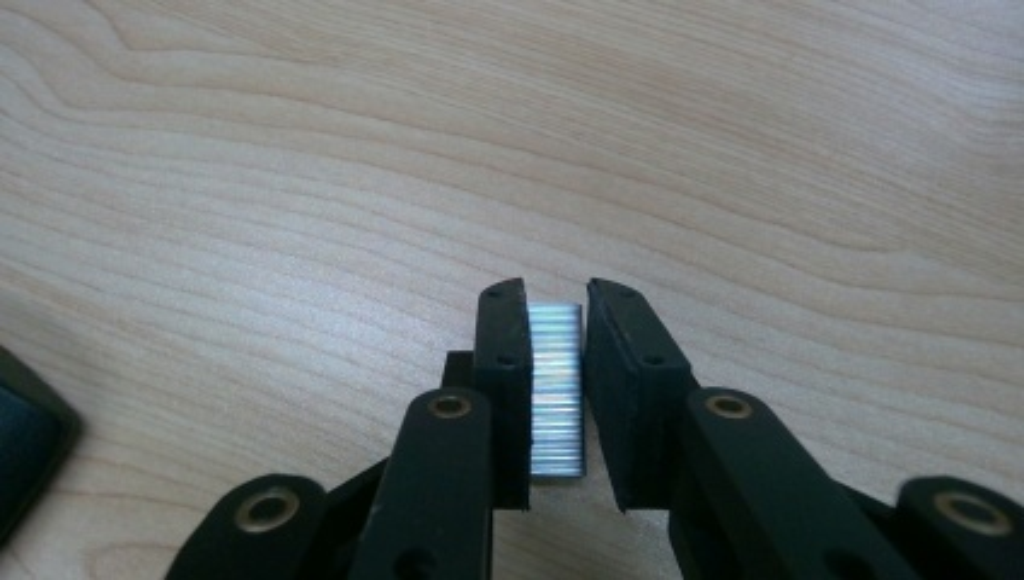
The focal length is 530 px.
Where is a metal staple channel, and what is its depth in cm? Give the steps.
Pixel: (556, 455)
Opposite edges: (555, 302), (558, 476)
Size in the image = √((558 - 555)² + (476 - 302)²) = 174 px
Real size ≈ 3.3 cm
Depth = focal length · real size / size in the image = 530 · 3.3 / 174 = 10.1 cm
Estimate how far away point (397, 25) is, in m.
0.160
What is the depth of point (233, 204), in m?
0.138
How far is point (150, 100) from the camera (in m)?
0.153
